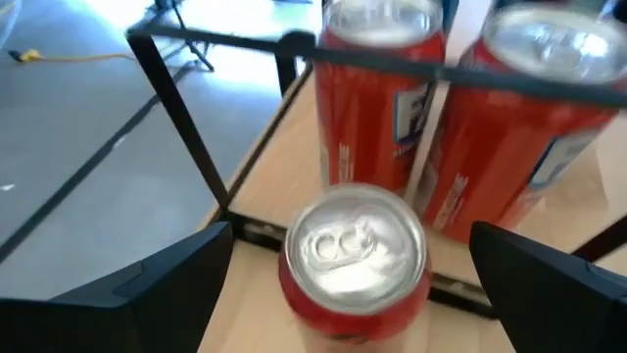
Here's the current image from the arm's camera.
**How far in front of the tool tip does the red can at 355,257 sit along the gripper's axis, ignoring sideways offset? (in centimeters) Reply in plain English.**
The remaining forward travel before the fingers are even with the red can at 355,257 is 0.7 cm.

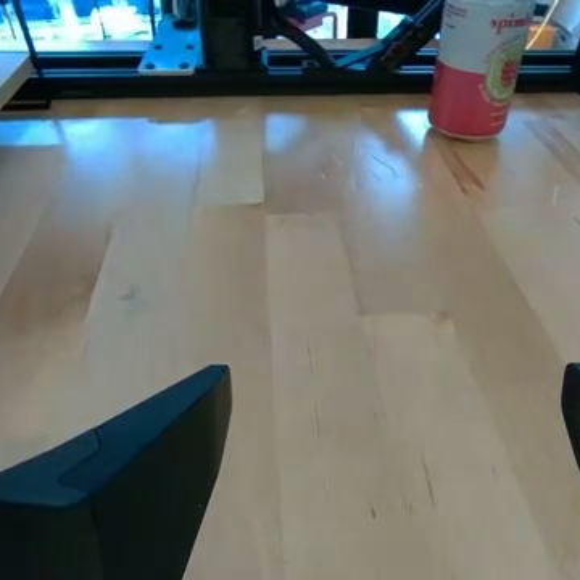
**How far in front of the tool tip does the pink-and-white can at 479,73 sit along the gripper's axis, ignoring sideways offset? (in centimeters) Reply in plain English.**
The remaining forward travel before the fingers are even with the pink-and-white can at 479,73 is 32.5 cm.

